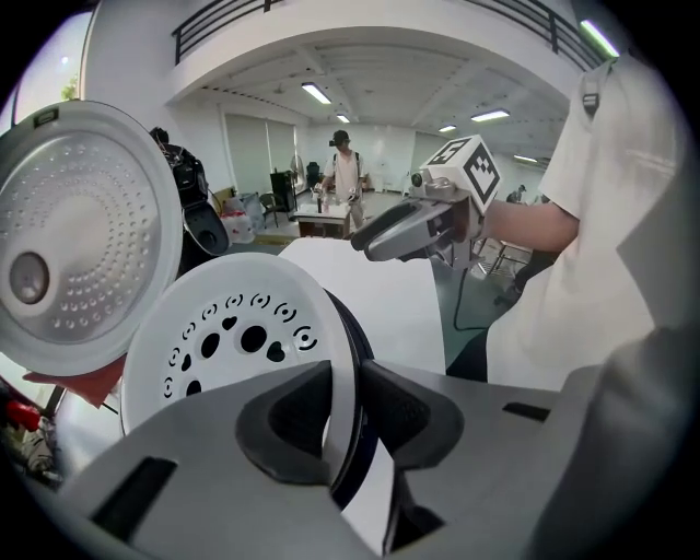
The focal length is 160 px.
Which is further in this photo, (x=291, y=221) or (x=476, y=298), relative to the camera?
(x=291, y=221)

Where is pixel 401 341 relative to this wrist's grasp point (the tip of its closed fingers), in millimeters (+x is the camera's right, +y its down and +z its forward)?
(119, 84, 235)

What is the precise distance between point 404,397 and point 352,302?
1.231 ft

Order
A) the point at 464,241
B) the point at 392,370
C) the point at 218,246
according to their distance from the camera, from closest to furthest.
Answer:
the point at 392,370
the point at 464,241
the point at 218,246

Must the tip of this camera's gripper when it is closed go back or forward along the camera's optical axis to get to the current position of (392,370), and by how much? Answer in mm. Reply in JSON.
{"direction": "back", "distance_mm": 37}

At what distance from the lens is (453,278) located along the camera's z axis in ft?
5.671

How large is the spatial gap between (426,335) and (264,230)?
3586mm

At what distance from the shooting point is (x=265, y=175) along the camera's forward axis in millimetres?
3525

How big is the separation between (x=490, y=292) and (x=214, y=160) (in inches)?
178.27

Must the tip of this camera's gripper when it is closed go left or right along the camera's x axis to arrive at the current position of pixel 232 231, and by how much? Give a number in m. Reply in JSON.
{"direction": "left", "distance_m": 1.704}

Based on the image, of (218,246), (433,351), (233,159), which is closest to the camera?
(433,351)

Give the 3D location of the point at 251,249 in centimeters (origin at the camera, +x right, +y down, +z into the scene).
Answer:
(-135.2, -43.8, 217.8)

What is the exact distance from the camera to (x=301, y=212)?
1.777 m

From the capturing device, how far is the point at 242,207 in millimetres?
2501

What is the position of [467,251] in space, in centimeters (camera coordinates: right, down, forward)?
(16.6, -4.0, 19.3)

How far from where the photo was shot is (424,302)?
17.01 inches

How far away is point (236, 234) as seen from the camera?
2.218 metres

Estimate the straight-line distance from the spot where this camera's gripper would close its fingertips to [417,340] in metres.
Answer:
0.294

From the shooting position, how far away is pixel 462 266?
0.206m

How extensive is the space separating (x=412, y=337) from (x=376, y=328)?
0.282ft

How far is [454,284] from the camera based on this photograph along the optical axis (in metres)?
1.647

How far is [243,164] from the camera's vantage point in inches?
107.59

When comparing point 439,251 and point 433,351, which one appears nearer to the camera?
point 439,251

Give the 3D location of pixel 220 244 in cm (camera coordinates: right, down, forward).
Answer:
(-95.3, -27.5, 107.7)

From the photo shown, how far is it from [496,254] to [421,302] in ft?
11.668

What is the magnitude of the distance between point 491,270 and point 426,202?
235.7 cm

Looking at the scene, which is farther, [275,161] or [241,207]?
[275,161]
